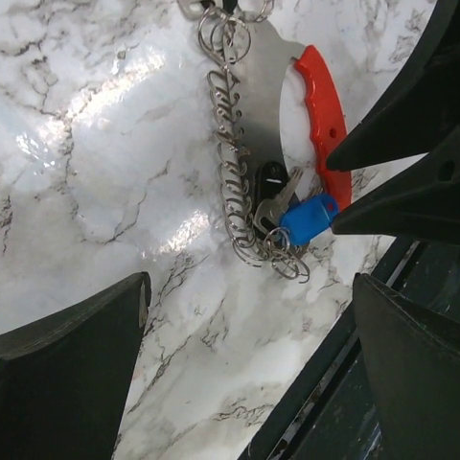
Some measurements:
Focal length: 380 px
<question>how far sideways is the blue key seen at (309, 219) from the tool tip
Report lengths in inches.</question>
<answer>The TCP must translate sideways to align with the blue key seen at (309, 219), by 1.3 inches to the right.</answer>
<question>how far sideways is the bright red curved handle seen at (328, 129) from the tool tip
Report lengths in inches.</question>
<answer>The TCP must translate sideways to align with the bright red curved handle seen at (328, 129), by 1.9 inches to the right.</answer>
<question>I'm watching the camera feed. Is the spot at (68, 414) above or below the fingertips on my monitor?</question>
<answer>The spot at (68, 414) appears below the fingertips in the 2D image.</answer>
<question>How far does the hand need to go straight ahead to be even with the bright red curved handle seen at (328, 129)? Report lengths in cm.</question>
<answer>Projected onto the approach axis, the distance from the fingertips to the bright red curved handle seen at (328, 129) comes to 13.8 centimetres.</answer>
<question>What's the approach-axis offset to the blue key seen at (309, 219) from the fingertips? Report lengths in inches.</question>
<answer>The axial distance from the jaws to the blue key seen at (309, 219) is 3.1 inches.</answer>
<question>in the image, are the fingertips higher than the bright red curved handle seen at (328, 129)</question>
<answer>No.</answer>
